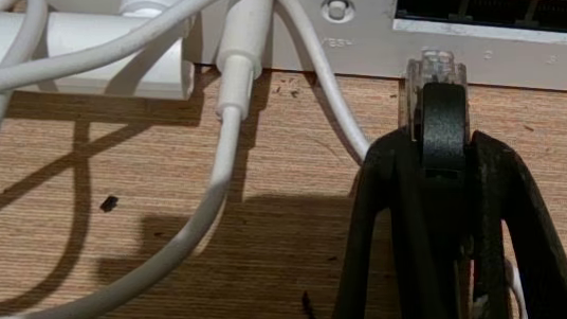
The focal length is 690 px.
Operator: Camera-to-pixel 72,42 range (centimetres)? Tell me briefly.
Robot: It's roughly 12.4 centimeters from the lens.
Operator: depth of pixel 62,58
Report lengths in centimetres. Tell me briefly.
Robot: Somewhere near 10.9 centimeters.
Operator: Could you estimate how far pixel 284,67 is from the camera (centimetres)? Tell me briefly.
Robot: Estimated at 15.0 centimeters.
